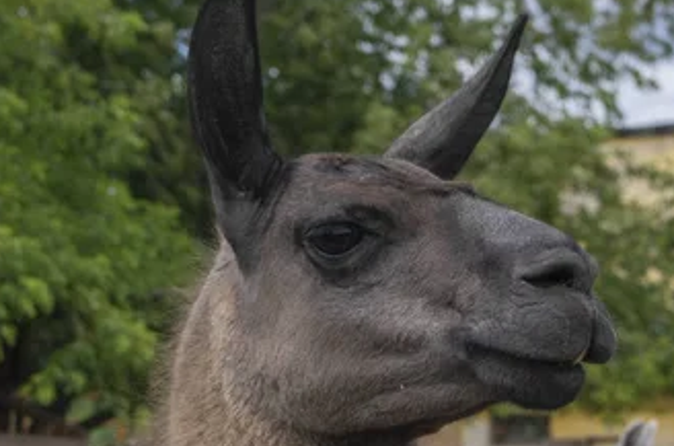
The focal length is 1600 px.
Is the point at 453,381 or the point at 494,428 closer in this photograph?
the point at 453,381

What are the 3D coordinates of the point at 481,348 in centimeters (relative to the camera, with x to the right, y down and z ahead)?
(25, 22, 275)

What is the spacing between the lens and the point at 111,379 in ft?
34.2

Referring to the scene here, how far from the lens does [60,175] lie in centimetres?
1217

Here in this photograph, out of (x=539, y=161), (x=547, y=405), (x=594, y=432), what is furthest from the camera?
(x=594, y=432)

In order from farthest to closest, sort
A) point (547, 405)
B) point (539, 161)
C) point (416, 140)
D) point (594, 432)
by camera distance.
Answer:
point (594, 432) → point (539, 161) → point (416, 140) → point (547, 405)

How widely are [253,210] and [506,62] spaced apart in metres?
0.71

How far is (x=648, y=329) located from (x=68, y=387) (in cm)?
805

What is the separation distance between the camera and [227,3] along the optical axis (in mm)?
2827

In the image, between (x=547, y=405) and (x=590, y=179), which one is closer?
(x=547, y=405)

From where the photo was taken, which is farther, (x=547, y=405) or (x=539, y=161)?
(x=539, y=161)

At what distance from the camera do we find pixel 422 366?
9.18 feet

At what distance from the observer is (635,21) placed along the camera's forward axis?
696 inches

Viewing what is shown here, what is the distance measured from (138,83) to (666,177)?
5.80 metres

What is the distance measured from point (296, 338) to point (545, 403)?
18.4 inches

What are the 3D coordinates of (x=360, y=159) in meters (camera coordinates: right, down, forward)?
(0.04, -0.12, 2.99)

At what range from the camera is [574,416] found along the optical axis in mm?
26960

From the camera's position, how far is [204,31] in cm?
282

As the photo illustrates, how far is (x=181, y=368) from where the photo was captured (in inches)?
125

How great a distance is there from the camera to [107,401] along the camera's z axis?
10657 millimetres

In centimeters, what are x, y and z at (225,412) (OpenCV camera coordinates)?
(-21, 35, 297)

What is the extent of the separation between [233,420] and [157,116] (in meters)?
13.2

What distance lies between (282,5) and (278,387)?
1492 centimetres
